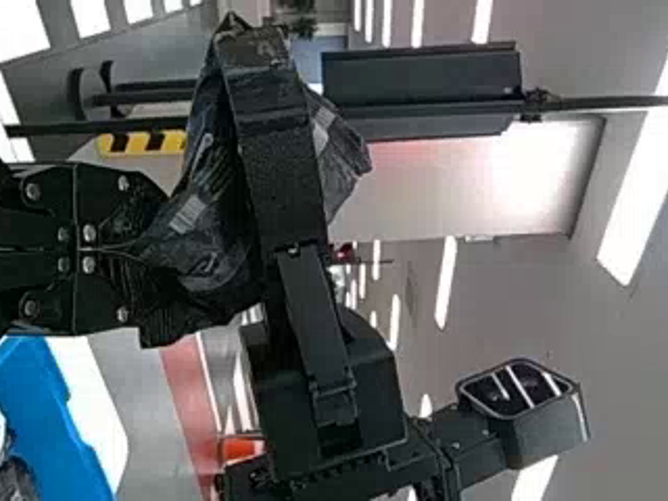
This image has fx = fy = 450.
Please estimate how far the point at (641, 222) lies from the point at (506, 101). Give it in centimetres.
108.9 centimetres
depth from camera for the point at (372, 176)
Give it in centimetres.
250.6 centimetres
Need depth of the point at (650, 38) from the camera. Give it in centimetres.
210.9 centimetres
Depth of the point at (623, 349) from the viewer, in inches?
91.8 inches
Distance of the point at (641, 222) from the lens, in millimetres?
2164 millimetres
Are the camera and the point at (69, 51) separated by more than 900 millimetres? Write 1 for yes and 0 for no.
1
